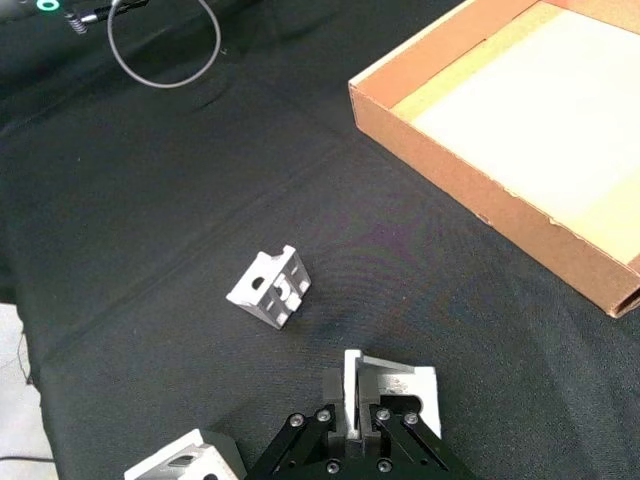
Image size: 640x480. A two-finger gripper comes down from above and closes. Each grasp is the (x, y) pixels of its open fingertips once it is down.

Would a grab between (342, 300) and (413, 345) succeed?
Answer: No

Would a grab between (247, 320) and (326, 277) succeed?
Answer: Yes

